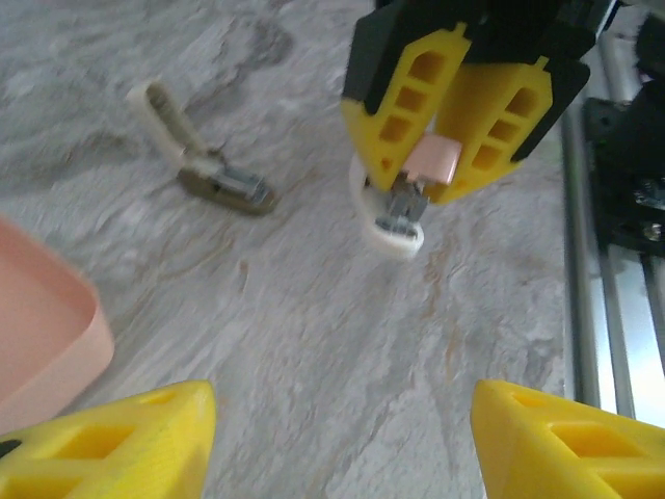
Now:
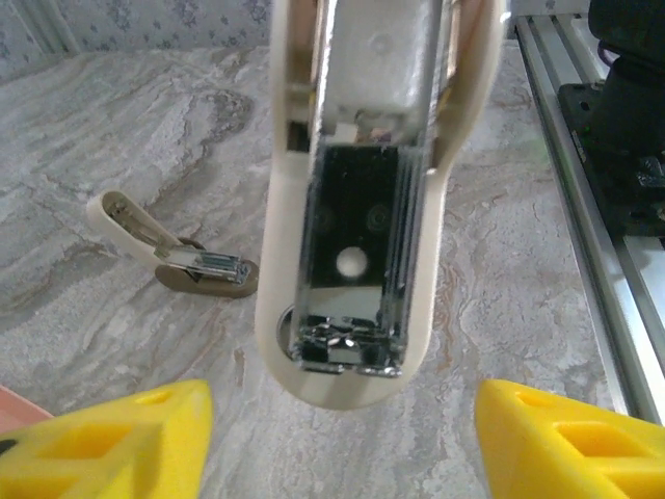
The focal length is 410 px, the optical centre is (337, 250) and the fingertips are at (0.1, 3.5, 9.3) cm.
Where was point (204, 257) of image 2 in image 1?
[226, 171]
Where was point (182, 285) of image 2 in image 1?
[200, 191]
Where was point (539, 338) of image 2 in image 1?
[515, 310]
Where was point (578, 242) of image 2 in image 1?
[568, 239]
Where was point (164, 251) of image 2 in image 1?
[191, 155]
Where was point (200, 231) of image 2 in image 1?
[223, 148]
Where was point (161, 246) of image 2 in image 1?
[188, 151]
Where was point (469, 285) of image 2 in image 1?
[463, 253]
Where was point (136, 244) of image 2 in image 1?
[166, 142]
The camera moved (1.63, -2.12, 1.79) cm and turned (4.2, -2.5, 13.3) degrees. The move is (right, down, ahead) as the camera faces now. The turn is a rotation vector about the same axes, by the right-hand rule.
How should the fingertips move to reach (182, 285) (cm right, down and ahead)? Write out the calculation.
Match in image 1: (200, 191)
Lens distortion: small
Corrected for the turn = (200, 191) rotated by (-4.2, 2.5, -13.3) degrees = (214, 252)
Parallax in y = 252 - 285 = -33 px
Pixels from centre = 252 - 250 = 2 px
Depth = (focal length · move down - pixels from centre · move ahead) / parallax = (410 · (-2.12) - 2 · 1.79) / (-33) = (-869.2 - 3.58) / (-33) = -872.78 / (-33) = 26.4 cm
Right of the camera = (x - centre x) · depth / focal length = (182 - 337) · 26.4 / 410 = -10.0 cm
Down from the camera = (y - centre y) · depth / focal length = (285 - 250) · 26.4 / 410 = 2.3 cm
Offset = (right, down, depth) - fingertips = (-10.0, 2.3, 26.4) - (0.1, 3.5, 9.3) = (-10.1, -1.2, 17.1) cm
Would closing now pinch that exact spot? no
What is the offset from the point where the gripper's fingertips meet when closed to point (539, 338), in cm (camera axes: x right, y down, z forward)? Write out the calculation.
Match in image 1: (515, 310)
Lens distortion: small
Corrected for the turn = (515, 310) rotated by (-4.2, 2.5, -13.3) degrees = (551, 296)
Parallax in y = 296 - 338 = -42 px
Pixels from centre = 296 - 250 = 46 px
Depth = (focal length · move down - pixels from centre · move ahead) / parallax = (410 · (-2.12) - 46 · 1.79) / (-42) = (-869.2 - 82.34) / (-42) = -951.54 / (-42) = 22.7 cm
Right of the camera ≈ 11.3 cm
Down from the camera ≈ 4.9 cm
Offset = (right, down, depth) - fingertips = (11.3, 4.9, 22.7) - (0.1, 3.5, 9.3) = (11.2, 1.4, 13.4) cm
Would closing now pinch that exact spot? no
